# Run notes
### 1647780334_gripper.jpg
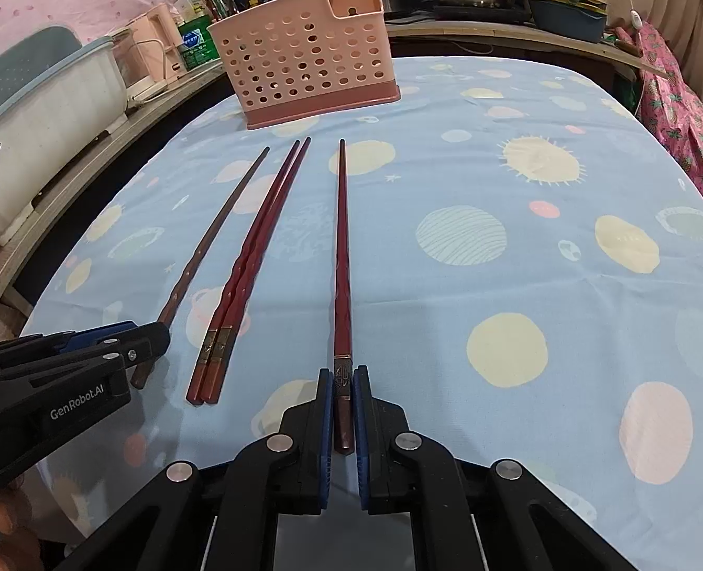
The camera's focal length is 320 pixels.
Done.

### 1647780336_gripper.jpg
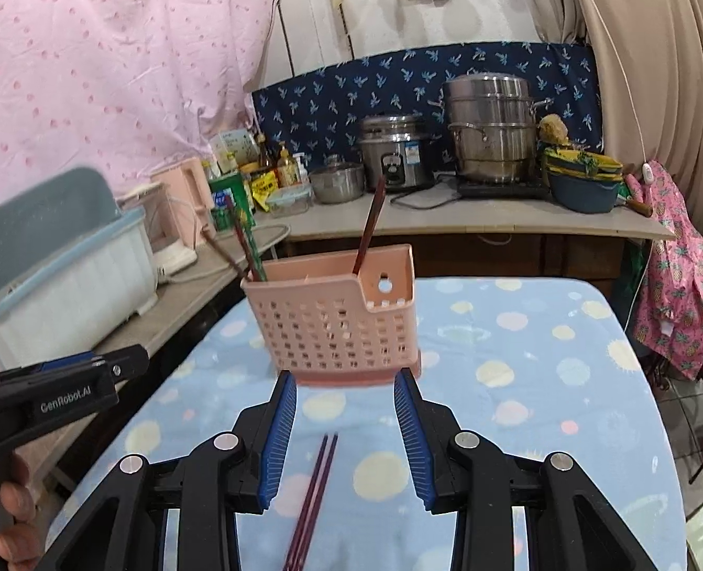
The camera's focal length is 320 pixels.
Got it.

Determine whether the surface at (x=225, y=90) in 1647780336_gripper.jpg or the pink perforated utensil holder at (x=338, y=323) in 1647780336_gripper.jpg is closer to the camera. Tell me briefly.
Should be the pink perforated utensil holder at (x=338, y=323) in 1647780336_gripper.jpg.
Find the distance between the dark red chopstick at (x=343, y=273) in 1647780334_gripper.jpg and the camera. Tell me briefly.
Somewhere near 16.2 cm.
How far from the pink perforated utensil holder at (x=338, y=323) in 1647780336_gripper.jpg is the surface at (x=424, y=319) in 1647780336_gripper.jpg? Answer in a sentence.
I get 17.9 cm.
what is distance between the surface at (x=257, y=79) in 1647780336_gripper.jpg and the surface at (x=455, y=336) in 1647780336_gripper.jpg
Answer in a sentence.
My estimate is 140.8 cm.
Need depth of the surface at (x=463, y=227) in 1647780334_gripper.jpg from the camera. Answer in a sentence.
The depth is 16.8 cm.
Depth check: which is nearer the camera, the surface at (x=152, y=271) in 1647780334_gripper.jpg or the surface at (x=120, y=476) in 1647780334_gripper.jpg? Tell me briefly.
The surface at (x=120, y=476) in 1647780334_gripper.jpg.
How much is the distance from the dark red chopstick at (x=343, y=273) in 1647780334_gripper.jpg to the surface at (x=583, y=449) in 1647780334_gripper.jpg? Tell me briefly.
Straight line: 13.5 cm.
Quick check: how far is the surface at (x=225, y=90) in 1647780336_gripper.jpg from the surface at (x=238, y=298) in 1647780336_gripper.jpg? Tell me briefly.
Best guess: 89.8 cm.
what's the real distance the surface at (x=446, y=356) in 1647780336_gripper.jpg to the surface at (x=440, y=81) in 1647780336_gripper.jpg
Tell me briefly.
107.3 cm
